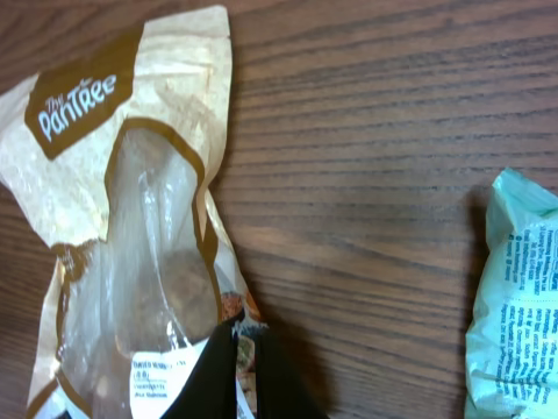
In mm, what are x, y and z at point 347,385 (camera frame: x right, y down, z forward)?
(30, 79, 171)

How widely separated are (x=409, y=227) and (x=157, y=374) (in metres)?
0.122

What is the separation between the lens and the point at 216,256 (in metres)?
0.167

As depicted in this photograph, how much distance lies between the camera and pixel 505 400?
5.55 inches

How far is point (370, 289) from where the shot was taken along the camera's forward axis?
17.1cm

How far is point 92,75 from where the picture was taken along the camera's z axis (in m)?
0.170

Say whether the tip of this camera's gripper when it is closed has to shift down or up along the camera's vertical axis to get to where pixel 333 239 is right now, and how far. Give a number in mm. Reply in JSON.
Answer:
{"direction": "up", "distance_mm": 21}

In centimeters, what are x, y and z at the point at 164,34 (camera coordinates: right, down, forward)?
(-5.6, -8.6, 18.0)

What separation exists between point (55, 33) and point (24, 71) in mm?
32

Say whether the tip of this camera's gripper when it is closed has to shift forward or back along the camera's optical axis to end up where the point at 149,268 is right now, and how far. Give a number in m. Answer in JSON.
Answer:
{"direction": "forward", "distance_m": 0.060}

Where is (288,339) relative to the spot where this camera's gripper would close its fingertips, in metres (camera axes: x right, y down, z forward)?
(0.010, 0.027, 0.084)

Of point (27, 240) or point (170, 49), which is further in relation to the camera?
point (27, 240)

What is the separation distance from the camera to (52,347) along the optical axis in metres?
0.191

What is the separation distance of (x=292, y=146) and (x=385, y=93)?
4.9cm

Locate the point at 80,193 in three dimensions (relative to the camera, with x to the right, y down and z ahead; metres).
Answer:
(-0.100, -0.008, 0.184)

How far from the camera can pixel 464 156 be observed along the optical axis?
0.541 feet

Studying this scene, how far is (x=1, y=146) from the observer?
0.192 m

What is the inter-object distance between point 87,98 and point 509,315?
7.58 inches

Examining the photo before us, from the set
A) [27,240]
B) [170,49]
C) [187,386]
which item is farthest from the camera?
[27,240]

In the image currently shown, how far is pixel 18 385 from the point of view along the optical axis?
217 mm

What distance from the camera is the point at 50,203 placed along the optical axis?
19.0cm

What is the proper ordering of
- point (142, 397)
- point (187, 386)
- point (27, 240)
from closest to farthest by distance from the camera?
1. point (187, 386)
2. point (142, 397)
3. point (27, 240)

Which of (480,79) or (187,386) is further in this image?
(480,79)

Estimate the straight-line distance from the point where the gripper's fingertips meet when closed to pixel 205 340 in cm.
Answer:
5.6

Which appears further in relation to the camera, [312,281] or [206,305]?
[312,281]

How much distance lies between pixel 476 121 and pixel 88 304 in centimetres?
20.1

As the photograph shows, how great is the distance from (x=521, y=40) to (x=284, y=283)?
0.147 m
